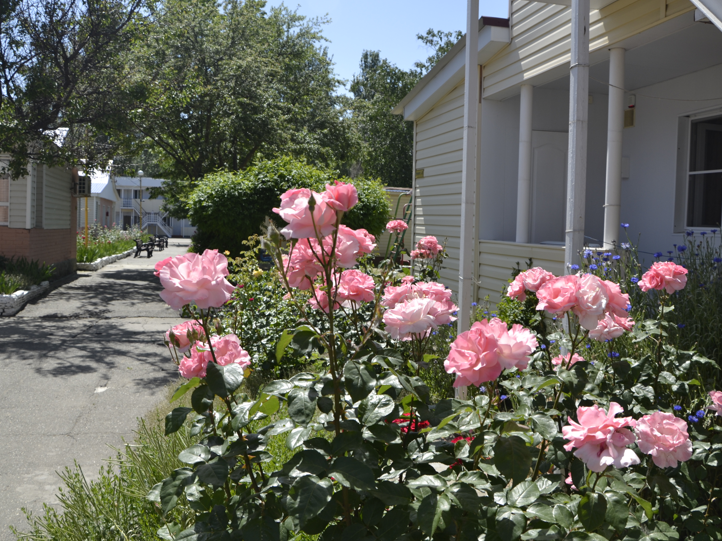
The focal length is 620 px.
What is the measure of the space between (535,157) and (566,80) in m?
1.09

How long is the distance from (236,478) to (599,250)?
166 inches

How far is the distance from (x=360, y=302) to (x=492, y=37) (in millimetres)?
6754

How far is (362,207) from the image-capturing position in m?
13.7

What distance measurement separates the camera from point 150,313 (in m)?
12.2

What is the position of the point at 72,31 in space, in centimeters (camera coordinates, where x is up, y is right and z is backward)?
(495, -595, -1298)

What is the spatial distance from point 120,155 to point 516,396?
2063cm

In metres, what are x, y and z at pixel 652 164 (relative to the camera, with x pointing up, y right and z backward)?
(1.25, 3.46, -7.25)

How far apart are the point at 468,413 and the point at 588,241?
6194 millimetres

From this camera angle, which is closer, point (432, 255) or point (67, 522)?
point (67, 522)

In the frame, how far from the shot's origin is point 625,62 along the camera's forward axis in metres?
6.49

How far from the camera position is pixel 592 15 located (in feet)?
20.9

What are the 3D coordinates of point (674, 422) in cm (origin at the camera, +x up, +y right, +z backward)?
(-43, 88, -173)

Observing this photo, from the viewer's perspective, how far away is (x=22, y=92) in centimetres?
1238

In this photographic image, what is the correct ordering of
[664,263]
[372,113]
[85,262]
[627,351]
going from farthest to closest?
[372,113]
[85,262]
[627,351]
[664,263]

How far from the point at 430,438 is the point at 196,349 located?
87 cm

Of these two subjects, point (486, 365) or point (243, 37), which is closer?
point (486, 365)

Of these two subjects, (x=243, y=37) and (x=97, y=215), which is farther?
(x=97, y=215)

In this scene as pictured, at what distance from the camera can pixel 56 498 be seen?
3884 mm

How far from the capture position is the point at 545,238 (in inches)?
334

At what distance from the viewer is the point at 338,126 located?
79.9 ft

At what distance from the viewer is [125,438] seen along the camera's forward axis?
17.2 ft

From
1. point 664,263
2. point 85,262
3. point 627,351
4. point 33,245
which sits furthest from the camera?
point 85,262
